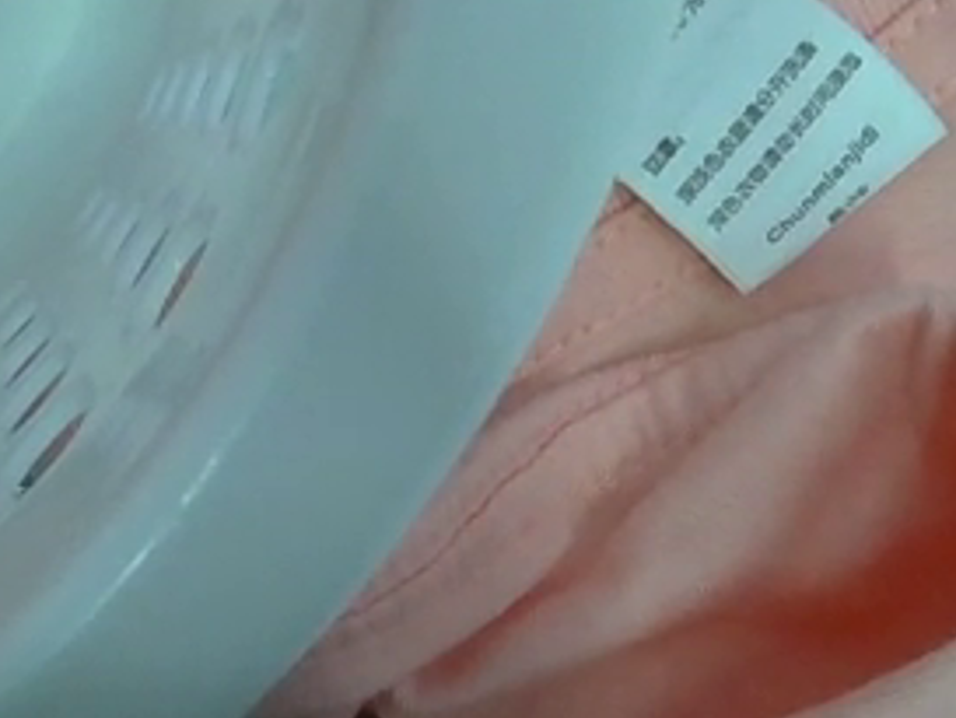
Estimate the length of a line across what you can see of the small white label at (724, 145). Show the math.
Real size ≈ 2.7 cm
Edge pixels: (660, 216), (839, 19)
Size in the image = √((839 − 660)² + (216 − 19)²) = 266 px
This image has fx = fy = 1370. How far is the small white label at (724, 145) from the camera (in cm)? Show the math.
Distance from the camera = focal length × real size ÷ size in the image = 1370 × 2.7 ÷ 266 = 13.9 cm
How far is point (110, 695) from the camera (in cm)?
6.2
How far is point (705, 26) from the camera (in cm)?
13.7
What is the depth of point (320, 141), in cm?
5.6
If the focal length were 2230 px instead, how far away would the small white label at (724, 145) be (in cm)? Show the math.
Distance from the camera = focal length × real size ÷ size in the image = 2230 × 2.7 ÷ 266 = 22.6 cm
